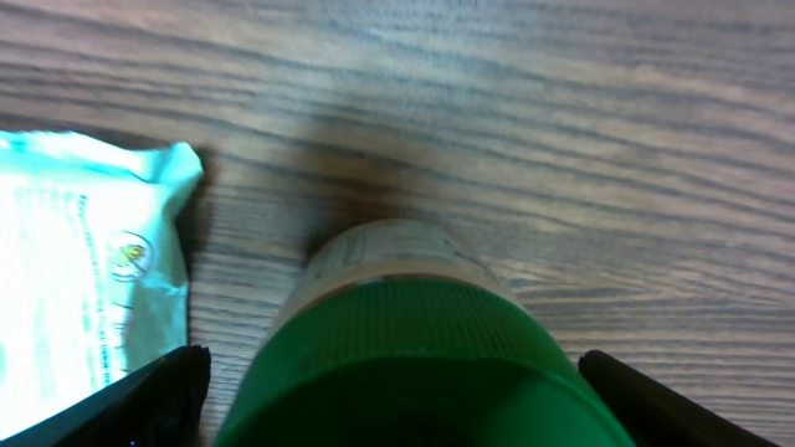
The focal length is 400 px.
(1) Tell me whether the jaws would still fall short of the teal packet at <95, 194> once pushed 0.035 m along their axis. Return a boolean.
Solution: False
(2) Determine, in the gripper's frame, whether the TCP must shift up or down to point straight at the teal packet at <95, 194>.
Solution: Up
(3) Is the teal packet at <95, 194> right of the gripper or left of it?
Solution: left
